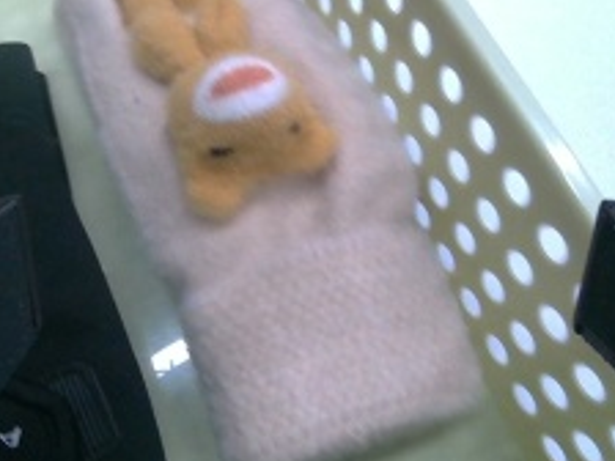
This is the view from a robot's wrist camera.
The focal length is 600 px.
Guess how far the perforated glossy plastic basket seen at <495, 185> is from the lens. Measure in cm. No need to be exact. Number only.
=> 15
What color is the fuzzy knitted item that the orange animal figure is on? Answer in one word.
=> Pink
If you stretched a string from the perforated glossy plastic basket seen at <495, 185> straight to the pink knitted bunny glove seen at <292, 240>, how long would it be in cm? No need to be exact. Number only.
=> 5
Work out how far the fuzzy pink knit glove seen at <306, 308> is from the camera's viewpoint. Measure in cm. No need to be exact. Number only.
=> 15
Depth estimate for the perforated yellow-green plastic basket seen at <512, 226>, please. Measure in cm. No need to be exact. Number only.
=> 15
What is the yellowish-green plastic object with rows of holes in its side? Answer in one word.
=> Basket
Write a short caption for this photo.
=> Fuzzy pink knitwear with an animal decoration
